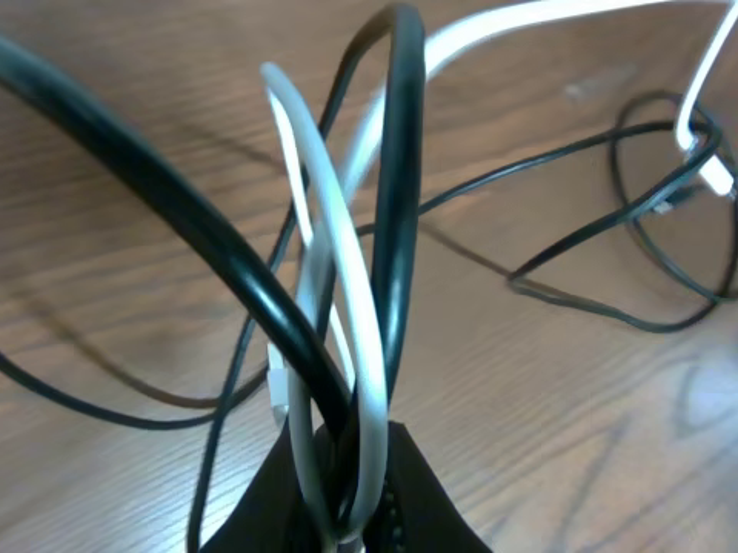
Q1. What's the depth of pixel 695,99 in this frame?
a) 0.10m
b) 0.05m
c) 0.43m
d) 0.21m
A1. c)

Q2. Say the depth of pixel 545,456.
a) 0.55m
b) 0.95m
c) 0.32m
A2. c)

Q3. In this picture, how far from the camera is pixel 56,291?
a) 0.05m
b) 0.11m
c) 0.02m
d) 0.23m
A3. d)

Q4. Please give distance of pixel 252,36 from pixel 718,220.
a) 0.22m
b) 0.39m
A4. b)

